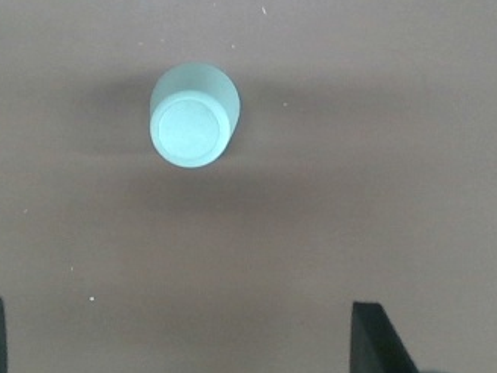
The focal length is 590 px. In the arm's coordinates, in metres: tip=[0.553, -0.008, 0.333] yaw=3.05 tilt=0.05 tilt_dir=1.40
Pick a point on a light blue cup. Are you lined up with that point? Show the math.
Light blue cup: pixel (194, 106)
Going straight down, the gripper lands at: (205, 128)
Gap right in the picture ≈ -0.007 m
Gap up in the picture ≈ 0.015 m
Picture right, in the arm's axes = (cos(yaw), sin(yaw)) = (cos(3.05), sin(3.05)) = (-0.996, 0.091)
Picture up, in the arm's axes = (-sin(yaw), cos(yaw)) = (-0.091, -0.996)
Move = gap right × picture right + gap up × picture up = -0.007 × (-0.996, 0.091) + 0.015 × (-0.091, -0.996) = (0.006, -0.016) m
Target = tip + move = (0.553, -0.008) + (0.006, -0.016) = (0.559, -0.024) m
Distance to move = √(0.006² + (-0.016)²) = 0.017 m
Lined up (within 0.02 m)? 0.017 < 0.02, so yes
